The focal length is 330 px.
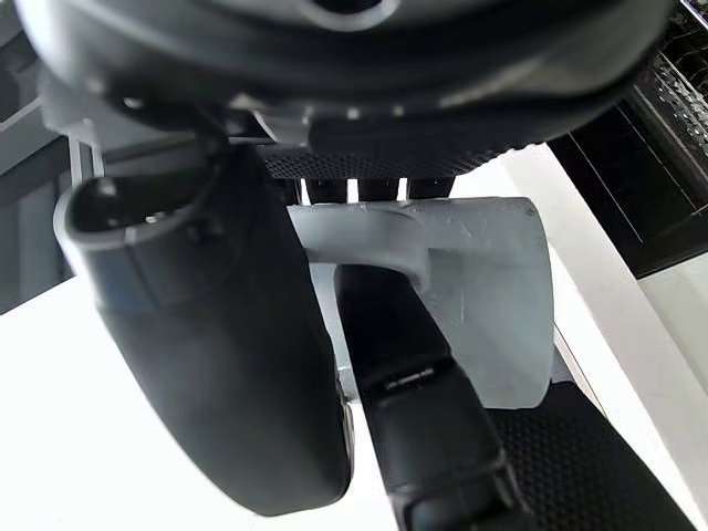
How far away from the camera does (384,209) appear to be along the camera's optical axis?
3.60 inches

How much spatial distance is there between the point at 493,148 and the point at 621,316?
23.6cm

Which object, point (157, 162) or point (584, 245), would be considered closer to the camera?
point (157, 162)

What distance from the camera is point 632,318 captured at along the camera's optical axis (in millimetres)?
230

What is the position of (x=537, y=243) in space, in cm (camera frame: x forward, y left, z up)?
(9.5, -5.0, 0.8)

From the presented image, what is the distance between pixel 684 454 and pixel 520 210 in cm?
23.1

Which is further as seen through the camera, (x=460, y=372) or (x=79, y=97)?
(x=460, y=372)

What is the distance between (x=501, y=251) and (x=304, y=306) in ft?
0.196

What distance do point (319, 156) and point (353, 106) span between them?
24 millimetres

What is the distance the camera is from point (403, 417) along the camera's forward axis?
0.063 meters

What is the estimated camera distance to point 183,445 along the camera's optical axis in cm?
6.0

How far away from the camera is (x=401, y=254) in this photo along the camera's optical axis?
0.083 m

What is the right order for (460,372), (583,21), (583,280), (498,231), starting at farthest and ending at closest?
(583,280) > (498,231) > (460,372) > (583,21)

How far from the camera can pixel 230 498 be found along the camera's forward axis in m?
0.069

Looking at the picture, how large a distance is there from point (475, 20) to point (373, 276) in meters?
0.053

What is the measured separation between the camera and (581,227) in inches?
9.92

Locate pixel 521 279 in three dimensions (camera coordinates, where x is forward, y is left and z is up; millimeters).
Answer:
(93, -45, -2)

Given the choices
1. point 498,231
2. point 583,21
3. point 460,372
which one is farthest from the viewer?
point 498,231

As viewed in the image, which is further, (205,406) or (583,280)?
(583,280)

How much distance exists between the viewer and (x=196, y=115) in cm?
4.7

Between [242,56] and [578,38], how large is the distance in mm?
43

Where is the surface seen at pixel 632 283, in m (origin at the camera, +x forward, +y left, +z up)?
(0.235, -0.192, -0.009)

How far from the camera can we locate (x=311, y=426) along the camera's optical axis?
64 millimetres
